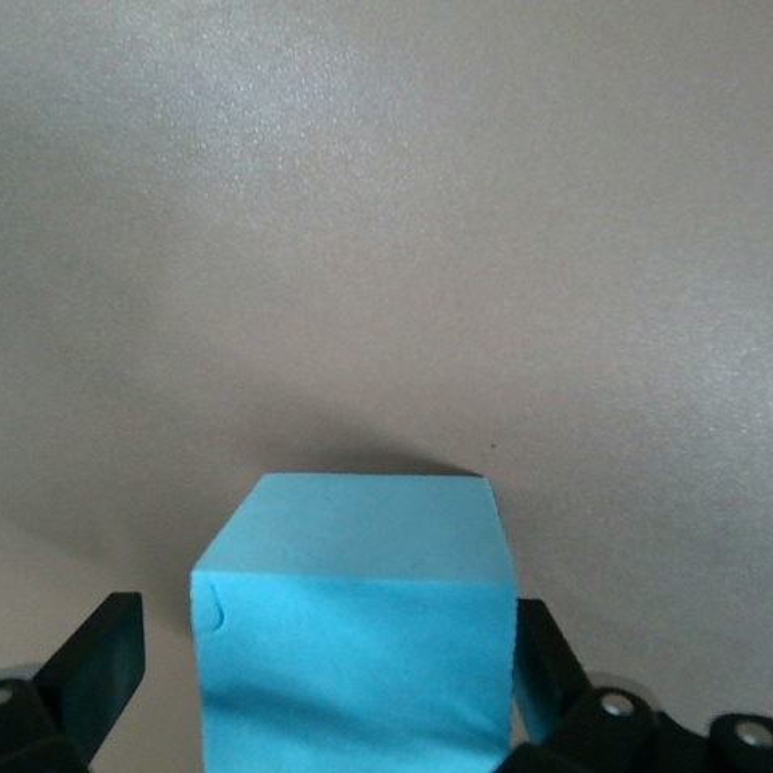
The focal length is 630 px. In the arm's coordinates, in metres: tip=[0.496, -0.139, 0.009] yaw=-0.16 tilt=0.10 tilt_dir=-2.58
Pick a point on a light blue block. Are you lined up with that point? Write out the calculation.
Light blue block: pixel (353, 596)
Where the gripper would land: (328, 629)
Gap right in the image ≈ 0.012 m
Gap up in the image ≈ 0.032 m
Image right, in the arm's axes = (cos(yaw), sin(yaw)) = (cos(-0.16), sin(-0.16)) = (0.987, -0.159)
Image up, in the arm's axes = (-sin(yaw), cos(yaw)) = (0.159, 0.987)
Move = gap right · image right + gap up · image up = 0.012 · (0.987, -0.159) + 0.032 · (0.159, 0.987) = (0.017, 0.030) m
Goal = tip + move = (0.496, -0.139) + (0.017, 0.030) = (0.513, -0.109) m
Distance to move = √(0.017² + 0.030²) = 0.034 m
Lined up (within 0.02 m)? 0.034 ≥ 0.02, so no
